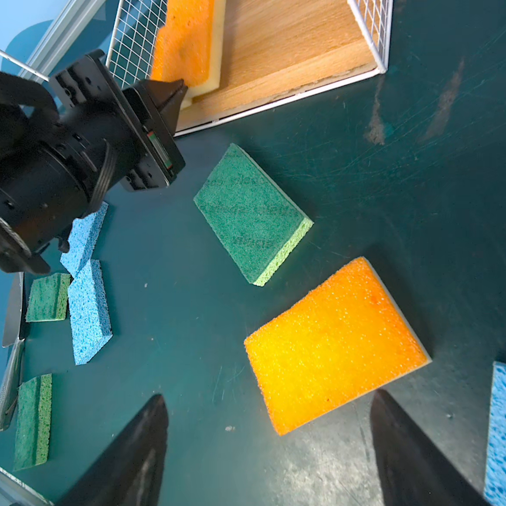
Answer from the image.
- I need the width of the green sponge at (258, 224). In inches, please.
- Close to 2.8 in.
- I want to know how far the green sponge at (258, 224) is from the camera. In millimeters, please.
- That's 253 mm.
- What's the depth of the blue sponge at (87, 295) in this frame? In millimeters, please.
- Roughly 426 mm from the viewpoint.
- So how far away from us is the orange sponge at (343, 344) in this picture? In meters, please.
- About 0.194 m from the camera.
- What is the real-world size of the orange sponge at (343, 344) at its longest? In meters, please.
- 0.114 m, roughly.
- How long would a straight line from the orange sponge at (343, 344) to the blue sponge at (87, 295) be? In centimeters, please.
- 38.4 cm or so.
